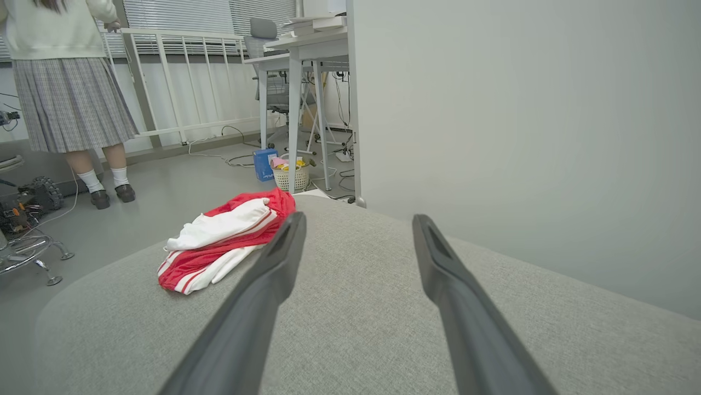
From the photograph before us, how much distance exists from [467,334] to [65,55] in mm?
1987

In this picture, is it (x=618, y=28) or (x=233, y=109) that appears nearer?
(x=618, y=28)

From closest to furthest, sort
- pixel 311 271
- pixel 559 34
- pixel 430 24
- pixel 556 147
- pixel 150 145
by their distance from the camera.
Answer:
pixel 311 271 < pixel 559 34 < pixel 556 147 < pixel 430 24 < pixel 150 145

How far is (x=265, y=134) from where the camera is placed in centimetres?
194.8

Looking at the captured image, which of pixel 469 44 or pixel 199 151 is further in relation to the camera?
pixel 199 151

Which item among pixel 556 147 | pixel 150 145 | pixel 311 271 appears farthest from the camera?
pixel 150 145

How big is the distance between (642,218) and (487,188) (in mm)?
243

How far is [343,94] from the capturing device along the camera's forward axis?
2.927 metres

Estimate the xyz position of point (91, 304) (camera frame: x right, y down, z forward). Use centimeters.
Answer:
(-34.2, 14.5, 34.3)

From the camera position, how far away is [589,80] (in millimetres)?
400

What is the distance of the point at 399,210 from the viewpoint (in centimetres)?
78.3

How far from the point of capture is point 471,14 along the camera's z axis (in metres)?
0.484

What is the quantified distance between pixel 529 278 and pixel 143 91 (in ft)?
10.189

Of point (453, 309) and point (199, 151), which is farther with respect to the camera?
point (199, 151)

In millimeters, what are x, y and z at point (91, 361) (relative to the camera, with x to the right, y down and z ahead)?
(-270, 174, 268)

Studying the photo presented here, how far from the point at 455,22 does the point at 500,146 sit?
0.254 metres

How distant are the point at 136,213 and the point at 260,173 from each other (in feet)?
2.443

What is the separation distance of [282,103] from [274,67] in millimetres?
984

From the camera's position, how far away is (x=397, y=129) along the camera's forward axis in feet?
2.279

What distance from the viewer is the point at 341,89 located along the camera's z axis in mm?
2933

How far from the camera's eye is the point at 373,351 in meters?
0.244

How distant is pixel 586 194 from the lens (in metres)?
0.450

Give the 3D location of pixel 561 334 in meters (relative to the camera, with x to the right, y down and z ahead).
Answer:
(0.203, 0.132, 0.248)
